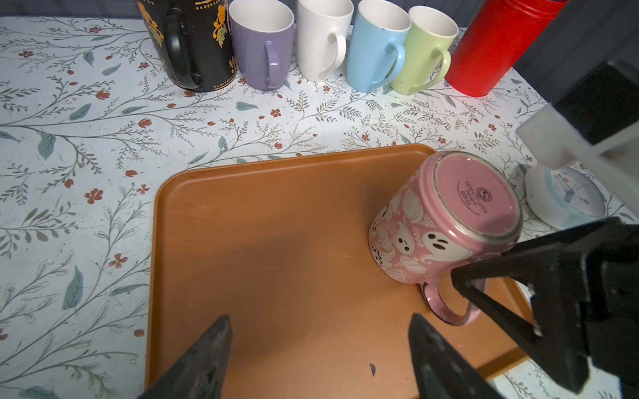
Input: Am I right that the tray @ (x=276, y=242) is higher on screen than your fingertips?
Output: Yes.
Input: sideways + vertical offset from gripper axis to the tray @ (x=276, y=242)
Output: 4.5 cm left; 6.3 cm down.
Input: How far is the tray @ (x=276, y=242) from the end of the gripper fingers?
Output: Roughly 16.1 cm.
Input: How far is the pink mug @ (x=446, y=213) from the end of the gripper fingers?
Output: Roughly 12.2 cm.
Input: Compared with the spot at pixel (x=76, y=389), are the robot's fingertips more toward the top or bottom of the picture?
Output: Top.
